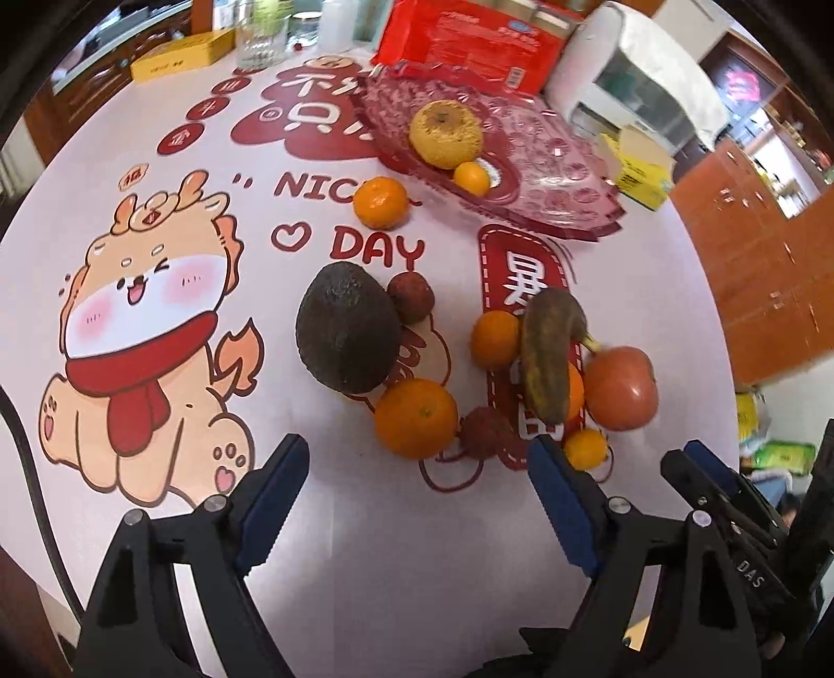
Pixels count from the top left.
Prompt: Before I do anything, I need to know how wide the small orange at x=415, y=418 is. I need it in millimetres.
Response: Just about 45 millimetres.

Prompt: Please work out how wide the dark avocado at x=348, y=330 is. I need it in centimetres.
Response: The dark avocado at x=348, y=330: about 5.7 centimetres.

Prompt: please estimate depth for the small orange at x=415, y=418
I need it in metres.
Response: It's about 0.162 metres away.

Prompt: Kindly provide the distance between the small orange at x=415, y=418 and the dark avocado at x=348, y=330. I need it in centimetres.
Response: Best guess: 5.5 centimetres.

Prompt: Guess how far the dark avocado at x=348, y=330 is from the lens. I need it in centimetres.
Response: 15.0 centimetres.

